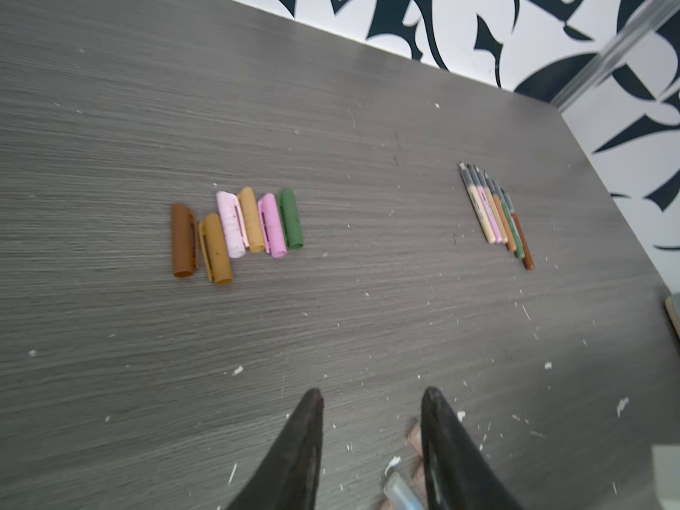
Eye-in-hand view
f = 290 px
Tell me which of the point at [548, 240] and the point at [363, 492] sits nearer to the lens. the point at [363, 492]
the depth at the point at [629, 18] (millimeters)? 505 millimetres
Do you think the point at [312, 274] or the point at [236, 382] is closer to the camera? the point at [236, 382]
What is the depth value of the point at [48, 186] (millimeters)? 237 millimetres
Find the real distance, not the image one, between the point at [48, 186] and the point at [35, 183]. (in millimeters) 7 millimetres
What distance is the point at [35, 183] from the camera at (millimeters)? 235 millimetres
